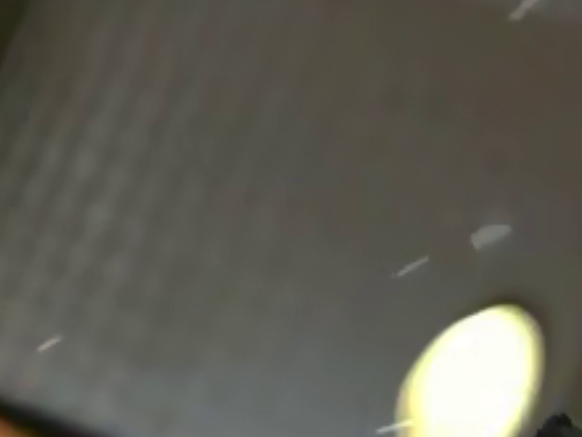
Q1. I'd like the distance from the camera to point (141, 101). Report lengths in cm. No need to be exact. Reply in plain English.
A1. About 36 centimetres.

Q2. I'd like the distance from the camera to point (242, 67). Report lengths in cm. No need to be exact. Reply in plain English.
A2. About 35 centimetres.

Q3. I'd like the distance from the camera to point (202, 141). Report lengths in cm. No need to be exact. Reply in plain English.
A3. About 35 centimetres.

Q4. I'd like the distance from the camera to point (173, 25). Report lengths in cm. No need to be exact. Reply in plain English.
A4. About 37 centimetres.

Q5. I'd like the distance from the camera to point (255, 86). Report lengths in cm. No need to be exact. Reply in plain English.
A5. About 35 centimetres.

